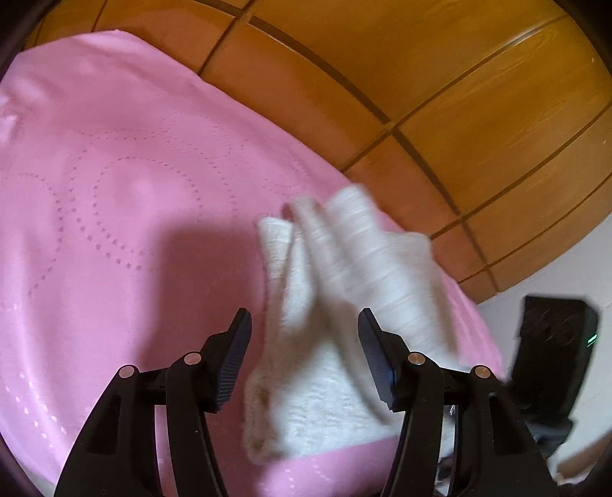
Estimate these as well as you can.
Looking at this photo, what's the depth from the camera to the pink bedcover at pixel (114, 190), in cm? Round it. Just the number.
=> 14
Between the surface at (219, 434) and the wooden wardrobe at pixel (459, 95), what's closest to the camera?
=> surface at (219, 434)
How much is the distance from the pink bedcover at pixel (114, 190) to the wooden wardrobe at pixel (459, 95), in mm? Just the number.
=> 568
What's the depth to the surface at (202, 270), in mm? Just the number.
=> 174
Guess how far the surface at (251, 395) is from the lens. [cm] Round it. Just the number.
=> 14
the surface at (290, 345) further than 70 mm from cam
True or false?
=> True
